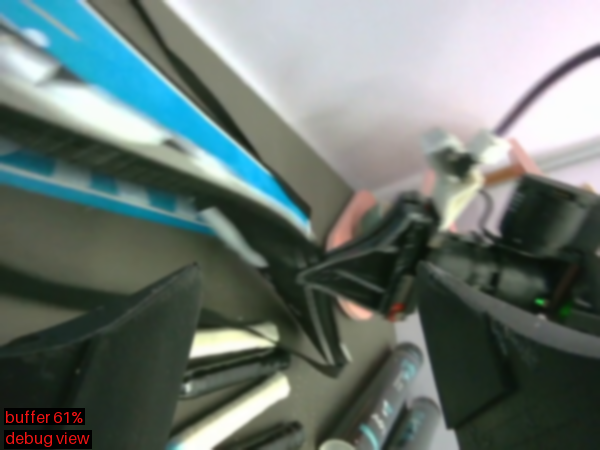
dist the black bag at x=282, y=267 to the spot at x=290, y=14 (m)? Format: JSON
{"answer_m": 0.398}

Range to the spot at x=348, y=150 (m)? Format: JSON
{"answer_m": 0.828}

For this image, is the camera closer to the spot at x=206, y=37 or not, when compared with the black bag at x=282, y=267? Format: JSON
{"answer": false}

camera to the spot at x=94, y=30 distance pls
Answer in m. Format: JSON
{"answer_m": 0.346}

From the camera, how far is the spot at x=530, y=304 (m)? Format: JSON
{"answer_m": 0.300}

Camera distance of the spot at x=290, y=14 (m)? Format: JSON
{"answer_m": 0.538}

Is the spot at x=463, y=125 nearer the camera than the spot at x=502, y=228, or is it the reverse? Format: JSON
{"answer": "spot at x=502, y=228"}

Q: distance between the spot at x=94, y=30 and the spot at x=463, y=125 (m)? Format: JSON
{"answer_m": 0.692}

